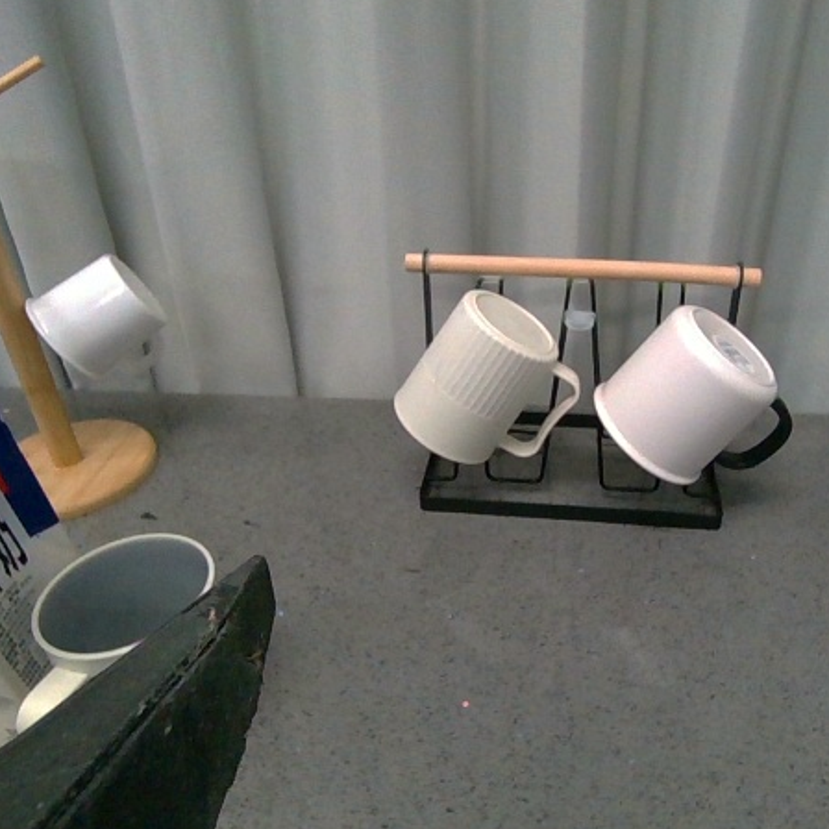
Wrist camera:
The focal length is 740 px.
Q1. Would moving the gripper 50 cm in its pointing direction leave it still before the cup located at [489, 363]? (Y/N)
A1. N.

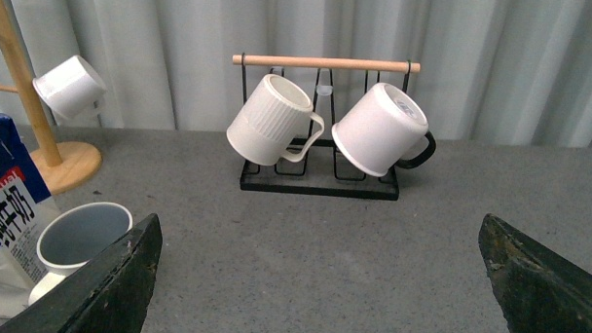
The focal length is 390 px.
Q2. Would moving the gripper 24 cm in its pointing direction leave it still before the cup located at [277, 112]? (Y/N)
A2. Y.

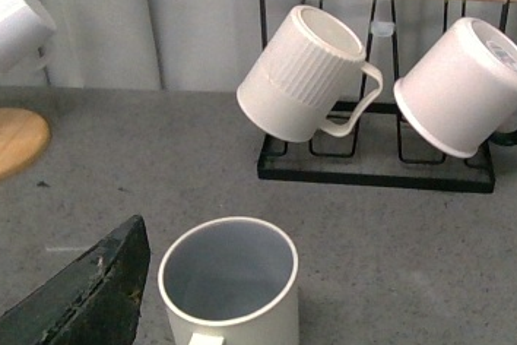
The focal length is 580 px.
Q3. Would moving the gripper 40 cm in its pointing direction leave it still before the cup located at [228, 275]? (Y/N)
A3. N.

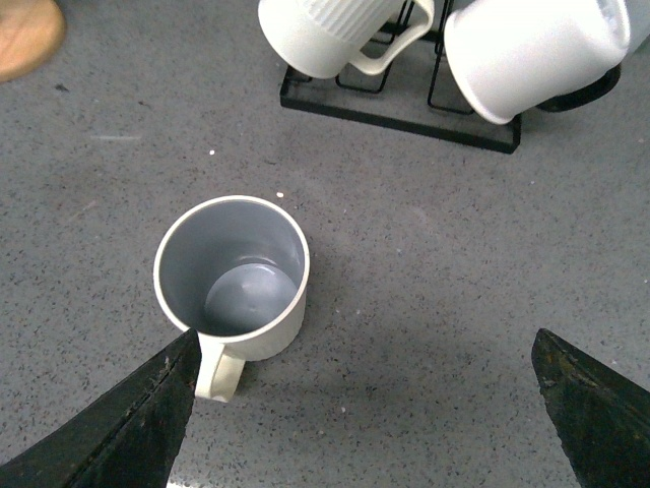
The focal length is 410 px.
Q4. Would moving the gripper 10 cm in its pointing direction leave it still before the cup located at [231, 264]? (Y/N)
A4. Y.

